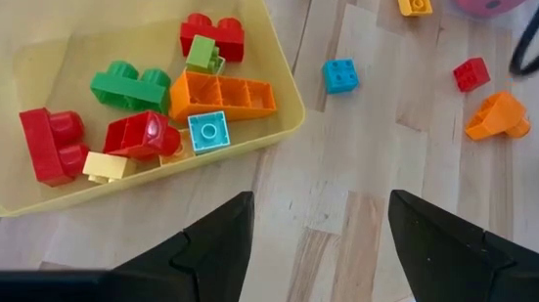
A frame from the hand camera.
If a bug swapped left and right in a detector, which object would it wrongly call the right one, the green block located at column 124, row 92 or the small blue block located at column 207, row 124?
the green block
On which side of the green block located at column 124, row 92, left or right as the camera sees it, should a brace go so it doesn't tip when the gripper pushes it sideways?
left
